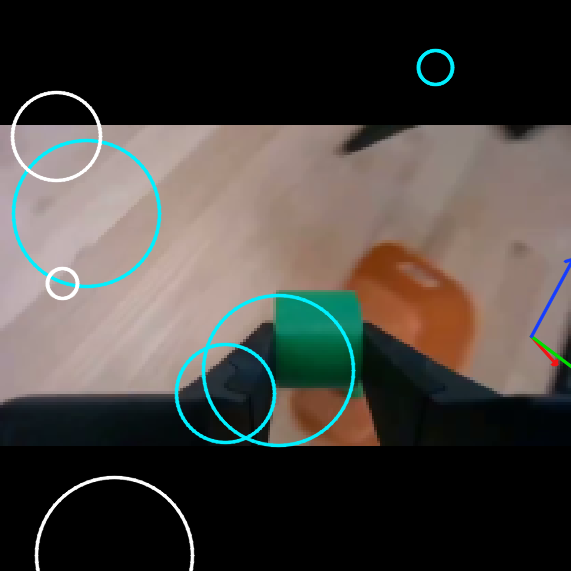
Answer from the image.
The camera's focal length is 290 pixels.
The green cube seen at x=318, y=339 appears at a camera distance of 0.093 m.
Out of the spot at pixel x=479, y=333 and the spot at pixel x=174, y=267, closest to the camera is the spot at pixel x=174, y=267.
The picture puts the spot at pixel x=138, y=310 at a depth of 0.225 m.
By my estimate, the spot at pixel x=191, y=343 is 0.228 m from the camera.
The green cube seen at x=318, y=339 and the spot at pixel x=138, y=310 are 0.183 m apart.
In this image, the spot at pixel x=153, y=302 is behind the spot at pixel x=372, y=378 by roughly 0.143 m.
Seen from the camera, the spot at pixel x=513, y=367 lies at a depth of 0.290 m.
